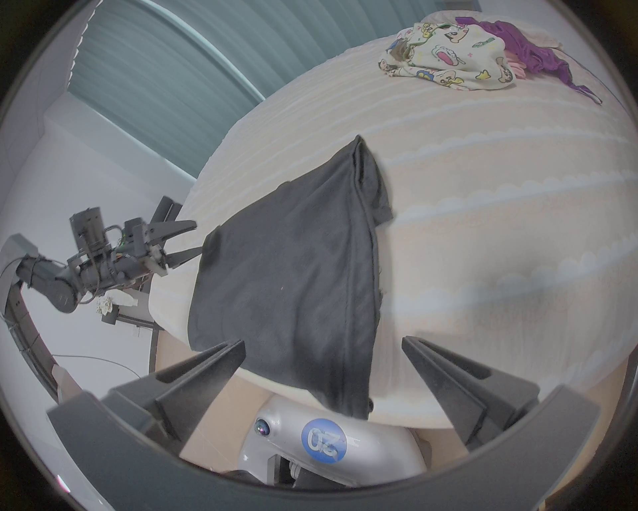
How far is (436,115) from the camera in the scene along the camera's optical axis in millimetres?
155

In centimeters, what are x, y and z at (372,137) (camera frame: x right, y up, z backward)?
(7.3, 16.0, -19.8)

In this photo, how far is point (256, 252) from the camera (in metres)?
0.20

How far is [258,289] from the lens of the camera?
179 mm

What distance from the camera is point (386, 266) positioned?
0.438ft

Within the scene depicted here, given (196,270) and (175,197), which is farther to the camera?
(175,197)

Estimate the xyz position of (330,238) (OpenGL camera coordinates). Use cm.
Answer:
(1.0, 1.6, -15.1)

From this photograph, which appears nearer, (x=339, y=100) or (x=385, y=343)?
(x=385, y=343)

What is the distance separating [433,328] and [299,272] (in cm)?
11.6

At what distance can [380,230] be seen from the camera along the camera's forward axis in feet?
0.49

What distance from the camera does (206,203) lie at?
1.626 ft

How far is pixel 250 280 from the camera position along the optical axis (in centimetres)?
19.2

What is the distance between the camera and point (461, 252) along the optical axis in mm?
105

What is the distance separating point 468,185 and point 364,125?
0.591 feet

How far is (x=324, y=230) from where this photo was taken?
0.515ft

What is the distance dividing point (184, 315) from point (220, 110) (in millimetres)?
1899

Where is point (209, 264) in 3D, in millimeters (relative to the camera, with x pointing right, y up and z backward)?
(-181, -14, -257)

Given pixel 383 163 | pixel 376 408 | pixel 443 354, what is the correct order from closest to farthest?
pixel 443 354
pixel 376 408
pixel 383 163

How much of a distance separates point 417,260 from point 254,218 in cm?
20.0

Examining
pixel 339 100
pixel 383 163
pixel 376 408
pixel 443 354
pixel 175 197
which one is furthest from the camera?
pixel 175 197

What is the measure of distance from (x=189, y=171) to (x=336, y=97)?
2500 mm

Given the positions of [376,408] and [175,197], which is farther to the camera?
[175,197]

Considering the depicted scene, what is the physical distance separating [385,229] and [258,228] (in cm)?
15.1
